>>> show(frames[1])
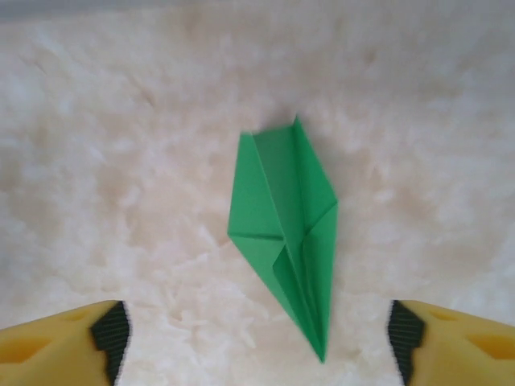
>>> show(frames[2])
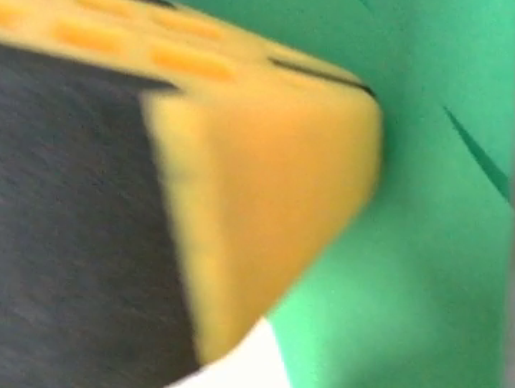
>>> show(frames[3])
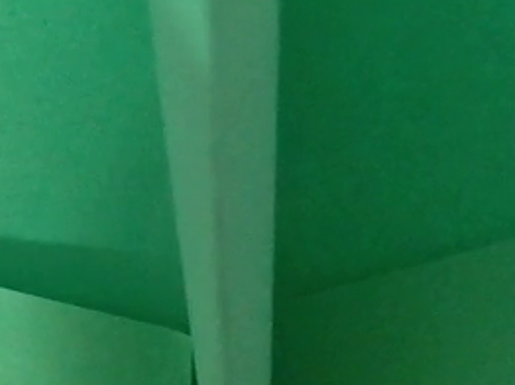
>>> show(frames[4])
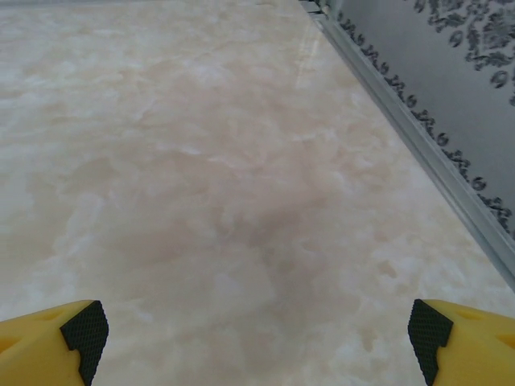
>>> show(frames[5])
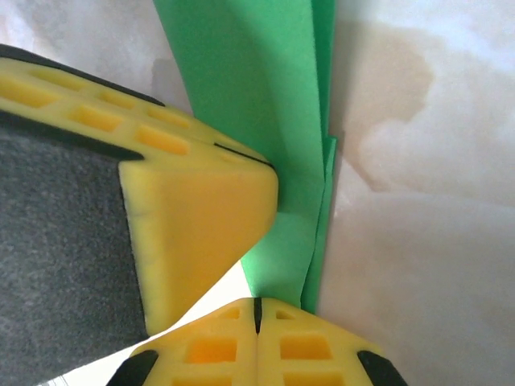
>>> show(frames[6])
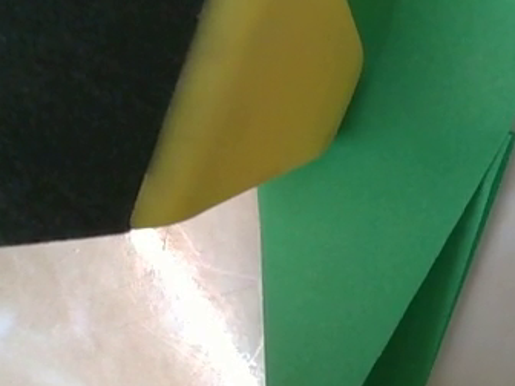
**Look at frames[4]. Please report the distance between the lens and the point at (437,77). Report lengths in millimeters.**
Roughly 327 millimetres from the viewpoint.

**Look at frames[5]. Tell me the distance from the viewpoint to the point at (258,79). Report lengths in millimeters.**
Depth: 72 millimetres.

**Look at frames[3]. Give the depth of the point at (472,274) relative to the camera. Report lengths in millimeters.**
Somewhere near 83 millimetres.

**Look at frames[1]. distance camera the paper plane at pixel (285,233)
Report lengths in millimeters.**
Roughly 249 millimetres from the viewpoint.

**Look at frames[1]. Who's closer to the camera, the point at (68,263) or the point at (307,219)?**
It looks like the point at (307,219) is nearer.

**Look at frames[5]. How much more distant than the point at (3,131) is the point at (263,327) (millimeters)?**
33 millimetres, approximately.

